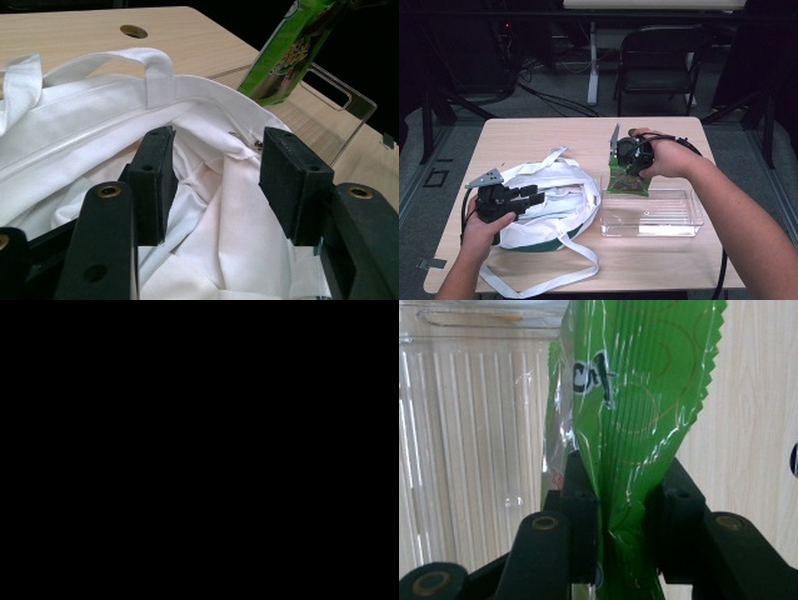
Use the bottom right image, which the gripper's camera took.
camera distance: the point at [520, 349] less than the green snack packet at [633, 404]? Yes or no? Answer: no
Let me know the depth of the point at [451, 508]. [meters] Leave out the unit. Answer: 0.239
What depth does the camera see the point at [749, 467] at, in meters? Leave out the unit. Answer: 0.319
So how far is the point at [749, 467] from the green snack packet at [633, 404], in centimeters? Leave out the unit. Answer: 28.4
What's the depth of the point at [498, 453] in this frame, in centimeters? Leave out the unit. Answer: 24.3
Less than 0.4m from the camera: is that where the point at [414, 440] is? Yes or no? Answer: yes
